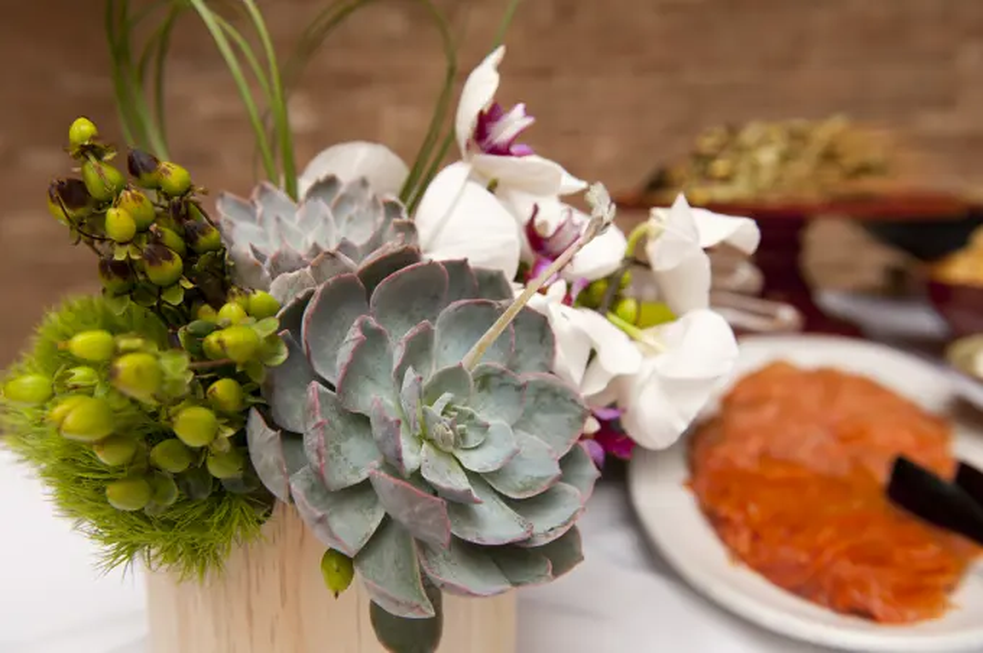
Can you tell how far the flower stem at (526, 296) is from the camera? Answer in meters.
about 0.387 m
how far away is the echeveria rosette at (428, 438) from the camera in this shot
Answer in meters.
about 0.389 m
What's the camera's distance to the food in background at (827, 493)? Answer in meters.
about 0.622 m
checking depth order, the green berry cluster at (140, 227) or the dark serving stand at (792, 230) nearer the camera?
the green berry cluster
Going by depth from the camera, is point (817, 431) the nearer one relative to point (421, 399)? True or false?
false
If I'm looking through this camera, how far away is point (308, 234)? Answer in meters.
about 0.430 m
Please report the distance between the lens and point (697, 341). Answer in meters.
about 0.481 m
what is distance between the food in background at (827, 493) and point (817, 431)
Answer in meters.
about 0.055 m
